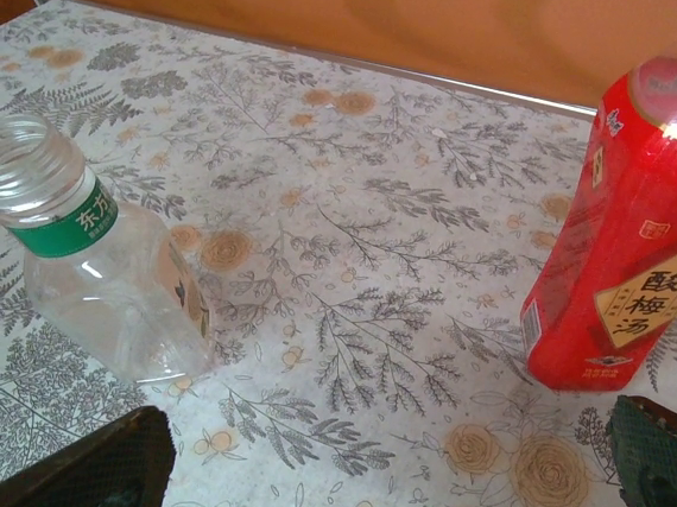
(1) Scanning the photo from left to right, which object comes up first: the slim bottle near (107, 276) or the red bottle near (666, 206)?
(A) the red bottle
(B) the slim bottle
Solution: (B)
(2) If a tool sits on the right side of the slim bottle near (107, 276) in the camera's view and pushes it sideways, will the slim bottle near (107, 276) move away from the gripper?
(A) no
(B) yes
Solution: (B)
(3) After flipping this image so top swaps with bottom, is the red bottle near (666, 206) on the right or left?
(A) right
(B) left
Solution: (A)
